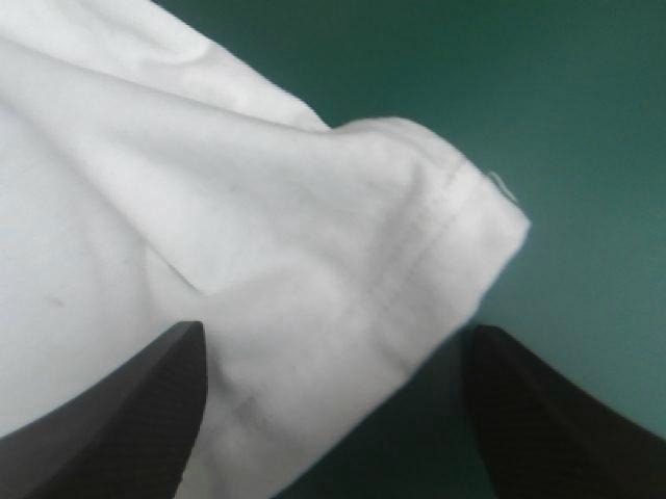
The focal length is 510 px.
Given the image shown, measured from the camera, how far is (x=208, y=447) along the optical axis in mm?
130

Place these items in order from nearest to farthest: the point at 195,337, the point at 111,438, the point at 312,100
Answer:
the point at 111,438, the point at 195,337, the point at 312,100

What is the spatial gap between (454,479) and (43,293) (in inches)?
4.64

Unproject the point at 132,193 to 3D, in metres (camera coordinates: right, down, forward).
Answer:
(-0.054, -0.009, 0.140)

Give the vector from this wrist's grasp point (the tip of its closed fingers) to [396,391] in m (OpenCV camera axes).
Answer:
(0.015, 0.010, 0.007)

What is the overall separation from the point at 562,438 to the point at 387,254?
0.205 ft

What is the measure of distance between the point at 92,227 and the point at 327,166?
6.8cm

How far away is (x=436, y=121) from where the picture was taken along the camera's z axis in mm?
139

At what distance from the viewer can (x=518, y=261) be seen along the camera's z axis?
0.429ft

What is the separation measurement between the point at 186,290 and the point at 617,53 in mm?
130

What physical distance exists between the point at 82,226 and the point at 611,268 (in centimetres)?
14.0

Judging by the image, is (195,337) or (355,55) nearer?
(195,337)

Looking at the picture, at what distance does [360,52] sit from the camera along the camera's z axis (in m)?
0.144

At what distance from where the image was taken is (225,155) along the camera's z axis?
13.8cm

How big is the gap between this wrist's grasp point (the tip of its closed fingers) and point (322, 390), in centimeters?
1.3

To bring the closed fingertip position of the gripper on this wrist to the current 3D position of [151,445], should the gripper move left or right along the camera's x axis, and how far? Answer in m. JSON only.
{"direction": "left", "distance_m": 0.033}

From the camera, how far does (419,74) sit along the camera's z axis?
0.463 ft

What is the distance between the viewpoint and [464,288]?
129 mm

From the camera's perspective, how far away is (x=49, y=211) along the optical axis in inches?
5.72

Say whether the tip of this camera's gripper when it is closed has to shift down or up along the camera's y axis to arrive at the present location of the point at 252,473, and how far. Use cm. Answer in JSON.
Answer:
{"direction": "down", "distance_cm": 3.0}

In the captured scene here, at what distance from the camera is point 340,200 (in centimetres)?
13.4

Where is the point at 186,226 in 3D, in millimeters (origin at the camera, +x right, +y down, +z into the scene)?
(-39, 0, 139)

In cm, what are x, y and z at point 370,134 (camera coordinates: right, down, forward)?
(1.0, -2.4, 13.5)

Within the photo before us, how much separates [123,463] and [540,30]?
0.456ft

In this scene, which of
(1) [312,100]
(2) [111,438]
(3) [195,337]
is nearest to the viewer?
(2) [111,438]

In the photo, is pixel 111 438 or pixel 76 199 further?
pixel 76 199
